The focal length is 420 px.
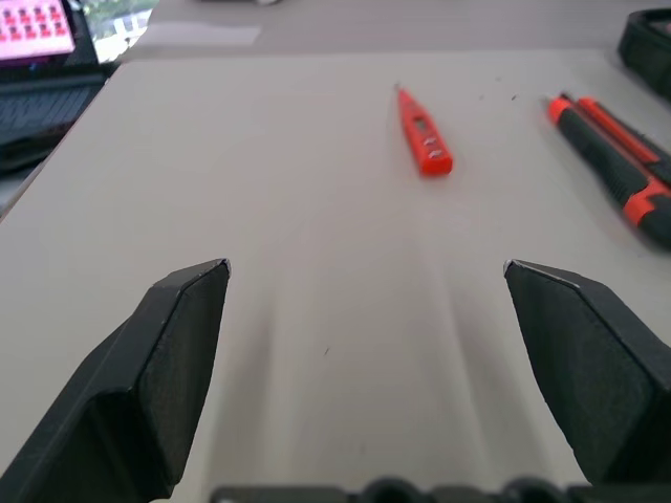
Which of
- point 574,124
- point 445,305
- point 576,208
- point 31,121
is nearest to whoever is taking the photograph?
point 445,305

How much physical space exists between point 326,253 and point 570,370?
0.114 metres

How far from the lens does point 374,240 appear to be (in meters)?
0.181

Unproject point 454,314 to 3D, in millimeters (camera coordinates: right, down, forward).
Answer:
(44, 23, 153)

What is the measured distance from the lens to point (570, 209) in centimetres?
19.3

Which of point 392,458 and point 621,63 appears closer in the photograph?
point 392,458

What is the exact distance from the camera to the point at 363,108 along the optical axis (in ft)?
0.863

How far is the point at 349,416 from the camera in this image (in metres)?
0.127

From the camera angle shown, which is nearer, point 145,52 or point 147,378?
point 147,378

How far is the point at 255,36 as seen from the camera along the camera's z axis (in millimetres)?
363

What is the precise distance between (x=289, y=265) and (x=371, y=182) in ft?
0.221

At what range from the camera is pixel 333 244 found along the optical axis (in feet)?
0.590

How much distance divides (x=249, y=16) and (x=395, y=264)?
35.0 centimetres

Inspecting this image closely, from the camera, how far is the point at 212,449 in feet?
0.398

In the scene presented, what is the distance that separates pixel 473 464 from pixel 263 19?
41.2 centimetres

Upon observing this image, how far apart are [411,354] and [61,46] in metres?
0.731

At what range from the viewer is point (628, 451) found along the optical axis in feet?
0.203

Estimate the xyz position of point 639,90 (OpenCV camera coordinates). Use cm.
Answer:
(20.1, -10.9, 27.2)

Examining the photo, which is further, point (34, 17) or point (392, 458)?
point (34, 17)

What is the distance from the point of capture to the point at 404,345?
0.145 metres

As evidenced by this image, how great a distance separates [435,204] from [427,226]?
16 millimetres

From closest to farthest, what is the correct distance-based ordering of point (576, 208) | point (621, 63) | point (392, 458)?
point (392, 458) < point (576, 208) < point (621, 63)

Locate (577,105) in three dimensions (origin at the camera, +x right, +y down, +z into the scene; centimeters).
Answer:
(14.4, -8.9, 24.6)
